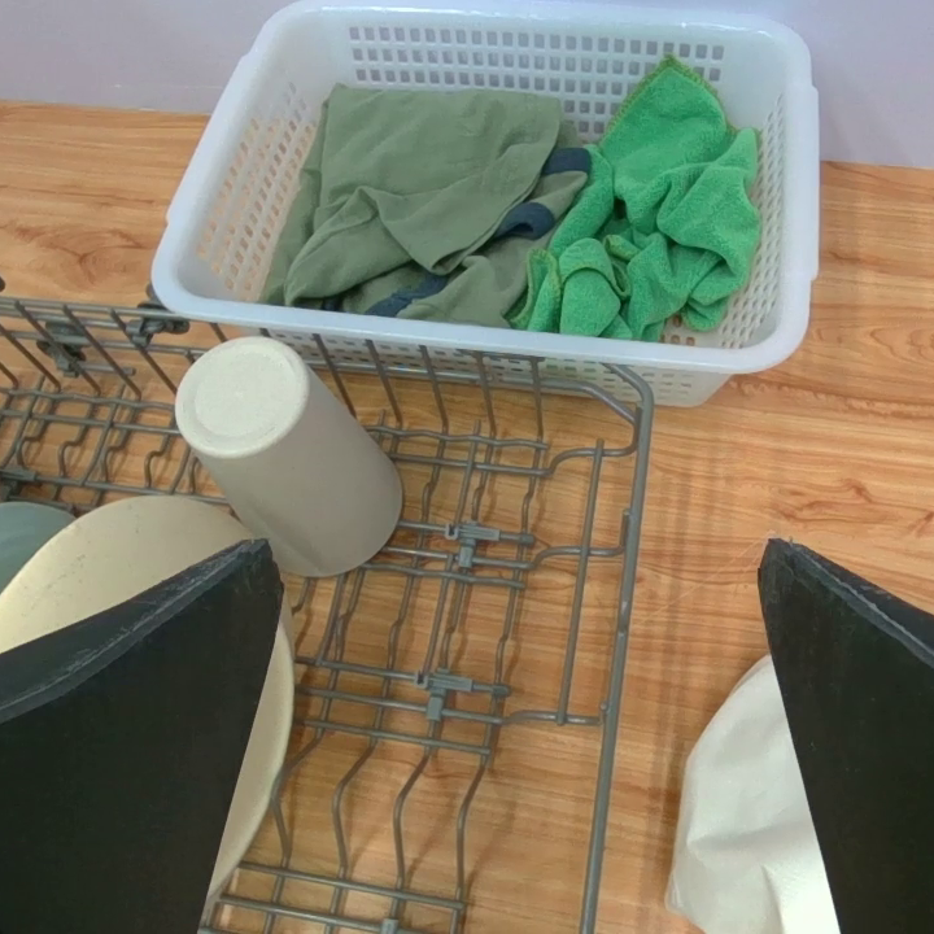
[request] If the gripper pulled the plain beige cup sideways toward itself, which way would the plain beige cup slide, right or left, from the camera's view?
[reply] right
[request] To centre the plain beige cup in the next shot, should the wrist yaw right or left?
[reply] left
